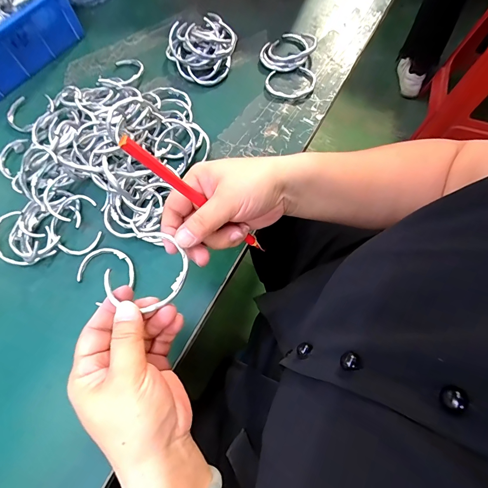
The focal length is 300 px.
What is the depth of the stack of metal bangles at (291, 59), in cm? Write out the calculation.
Opposite edges: (262, 65), (315, 37)
Physical size ≈ 8.5 cm
Size in pixels = √((315 - 262)² + (65 - 37)²) = 60 px
Distance = focal length · physical size / size in pixels = 300 · 8.5 / 60 = 42.5 cm
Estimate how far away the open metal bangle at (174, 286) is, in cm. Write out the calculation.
Opposite edges: (114, 306), (178, 244)
Physical size ≈ 7.0 cm
Size in pixels = √((178 - 114)² + (306 - 244)²) = 89 px
Distance = focal length · physical size / size in pixels = 300 · 7.0 / 89 = 23.6 cm
